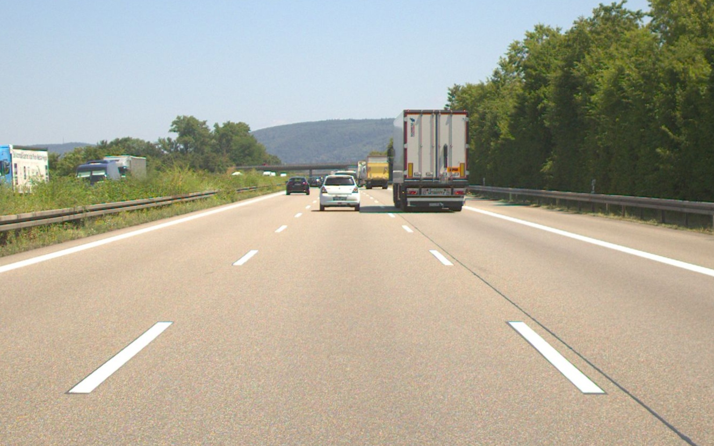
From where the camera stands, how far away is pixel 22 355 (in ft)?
50.5

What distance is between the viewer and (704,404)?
12287mm

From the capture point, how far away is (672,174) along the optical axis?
67.3 metres

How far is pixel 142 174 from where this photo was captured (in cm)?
6822

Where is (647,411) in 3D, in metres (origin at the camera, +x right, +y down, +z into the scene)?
(1.86, 1.20, 11.80)

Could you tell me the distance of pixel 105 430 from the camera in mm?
10940

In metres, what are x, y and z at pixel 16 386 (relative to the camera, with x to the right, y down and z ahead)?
(-2.42, 1.16, 13.11)

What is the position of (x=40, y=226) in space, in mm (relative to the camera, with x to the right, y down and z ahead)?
(-6821, 71, 39635)

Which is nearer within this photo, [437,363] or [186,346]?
[437,363]

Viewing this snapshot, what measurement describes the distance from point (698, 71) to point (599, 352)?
45965mm

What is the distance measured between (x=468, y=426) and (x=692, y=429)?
1.33 m

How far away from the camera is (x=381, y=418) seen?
451 inches

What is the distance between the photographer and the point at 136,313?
65.1 ft

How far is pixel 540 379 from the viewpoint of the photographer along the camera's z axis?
44.9ft

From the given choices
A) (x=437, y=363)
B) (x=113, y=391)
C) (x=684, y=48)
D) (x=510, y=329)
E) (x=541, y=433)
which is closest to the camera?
(x=541, y=433)

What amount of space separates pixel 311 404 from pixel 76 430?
70.4 inches

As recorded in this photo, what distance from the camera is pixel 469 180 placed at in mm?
71896

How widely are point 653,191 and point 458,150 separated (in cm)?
821

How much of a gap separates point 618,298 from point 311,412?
11.4 m

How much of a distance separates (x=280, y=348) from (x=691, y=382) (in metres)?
4.02

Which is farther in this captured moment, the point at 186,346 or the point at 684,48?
the point at 684,48

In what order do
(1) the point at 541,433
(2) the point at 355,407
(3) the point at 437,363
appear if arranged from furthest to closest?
(3) the point at 437,363 > (2) the point at 355,407 > (1) the point at 541,433

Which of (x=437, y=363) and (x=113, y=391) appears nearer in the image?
(x=113, y=391)
